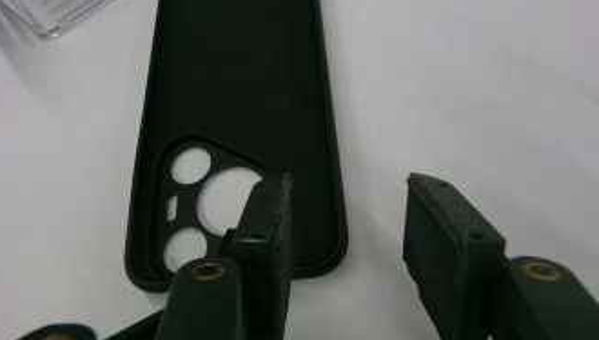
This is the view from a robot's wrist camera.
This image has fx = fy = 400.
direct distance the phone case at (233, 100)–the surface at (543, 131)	13 cm
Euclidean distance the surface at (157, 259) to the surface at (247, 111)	7 cm
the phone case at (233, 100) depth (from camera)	18 cm
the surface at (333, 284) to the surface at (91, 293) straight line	9 cm
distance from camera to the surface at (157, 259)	15 cm
